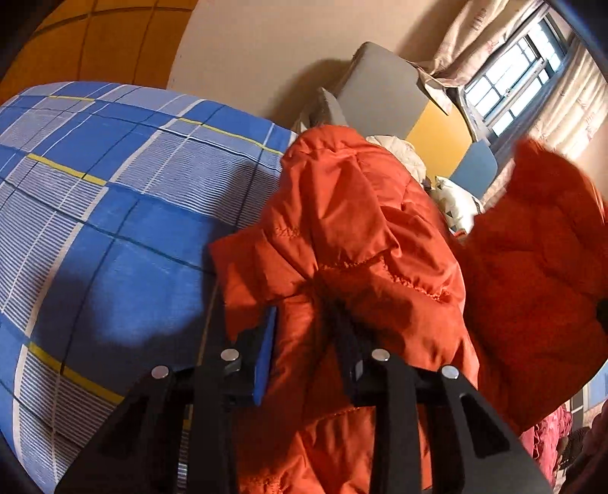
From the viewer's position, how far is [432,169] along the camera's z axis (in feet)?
3.471

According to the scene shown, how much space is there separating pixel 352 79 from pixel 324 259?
1.009 metres

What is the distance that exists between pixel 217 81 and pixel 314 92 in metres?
0.575

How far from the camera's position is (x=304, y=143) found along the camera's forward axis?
0.525 ft

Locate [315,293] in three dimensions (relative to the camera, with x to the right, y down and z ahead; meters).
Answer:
(0.006, 0.018, 0.113)

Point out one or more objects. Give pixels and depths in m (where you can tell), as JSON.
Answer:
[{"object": "blue checked bed", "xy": [106, 198], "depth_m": 0.151}, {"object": "orange puffer jacket", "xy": [353, 228], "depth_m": 0.114}, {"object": "curtained window", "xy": [513, 87]}]

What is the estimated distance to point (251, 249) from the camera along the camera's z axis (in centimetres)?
13.0

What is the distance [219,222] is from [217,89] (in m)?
1.370

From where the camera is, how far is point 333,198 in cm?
12.6

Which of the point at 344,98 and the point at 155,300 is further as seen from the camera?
the point at 344,98

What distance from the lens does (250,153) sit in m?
0.277

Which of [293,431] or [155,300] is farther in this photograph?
[155,300]

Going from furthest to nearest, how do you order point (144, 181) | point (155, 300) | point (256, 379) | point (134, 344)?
1. point (144, 181)
2. point (155, 300)
3. point (134, 344)
4. point (256, 379)

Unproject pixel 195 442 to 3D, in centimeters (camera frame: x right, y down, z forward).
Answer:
(-2.6, 4.6, 3.9)

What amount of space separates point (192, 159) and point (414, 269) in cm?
24.1

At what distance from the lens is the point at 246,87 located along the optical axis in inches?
42.18

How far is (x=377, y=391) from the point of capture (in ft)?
0.199

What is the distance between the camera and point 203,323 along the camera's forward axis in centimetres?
14.7
